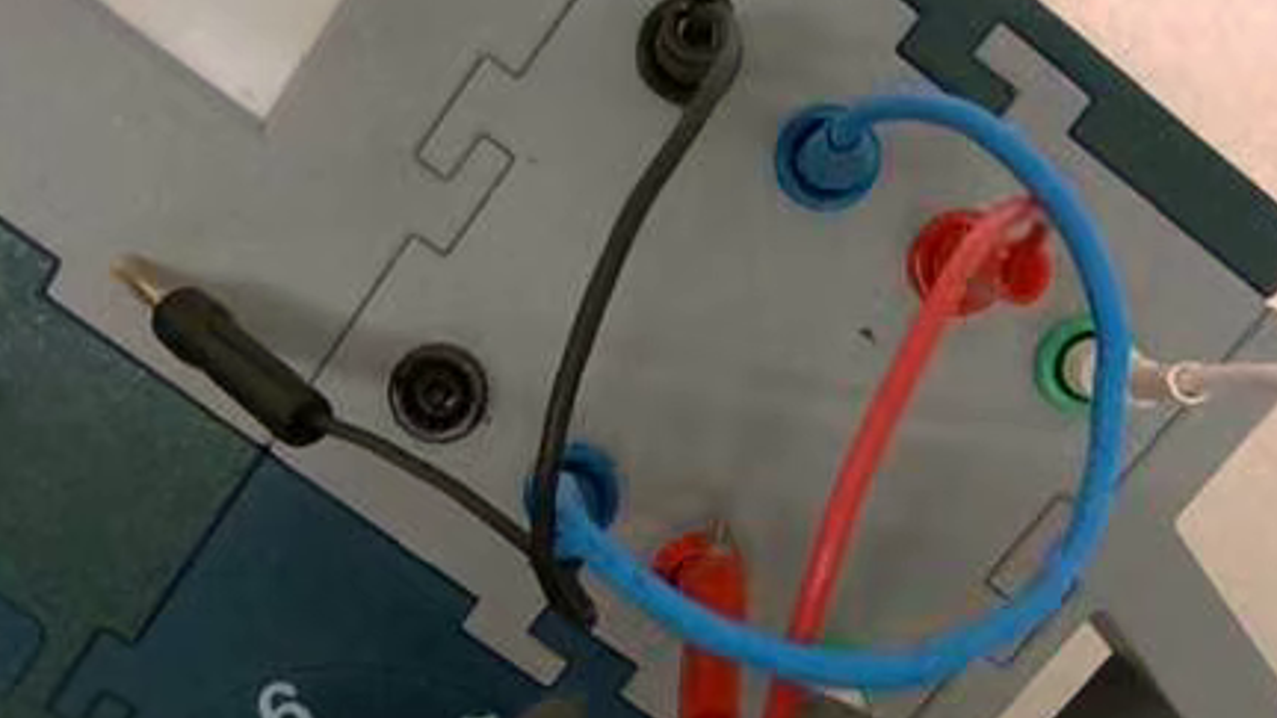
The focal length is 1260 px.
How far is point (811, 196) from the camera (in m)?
0.167
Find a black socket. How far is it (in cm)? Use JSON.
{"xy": [441, 382], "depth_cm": 17.5}
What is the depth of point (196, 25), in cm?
16.6
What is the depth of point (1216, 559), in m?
0.272
